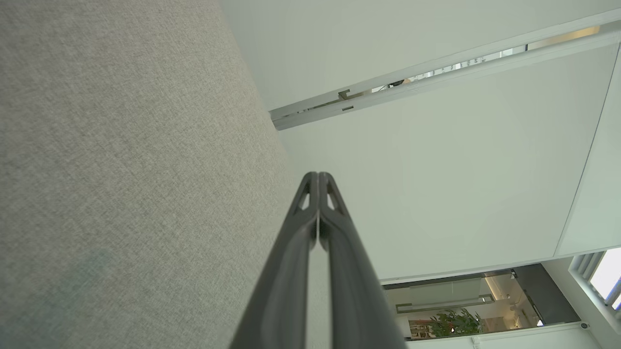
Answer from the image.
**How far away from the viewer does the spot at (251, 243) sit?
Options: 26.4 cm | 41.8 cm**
26.4 cm

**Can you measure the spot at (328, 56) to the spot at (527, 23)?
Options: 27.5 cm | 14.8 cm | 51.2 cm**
51.2 cm

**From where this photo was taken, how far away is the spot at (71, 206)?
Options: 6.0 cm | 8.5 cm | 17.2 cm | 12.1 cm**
12.1 cm

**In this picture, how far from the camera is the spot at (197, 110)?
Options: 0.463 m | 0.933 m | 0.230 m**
0.230 m

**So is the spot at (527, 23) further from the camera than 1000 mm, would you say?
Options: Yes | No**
No

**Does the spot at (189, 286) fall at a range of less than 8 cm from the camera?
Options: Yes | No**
No

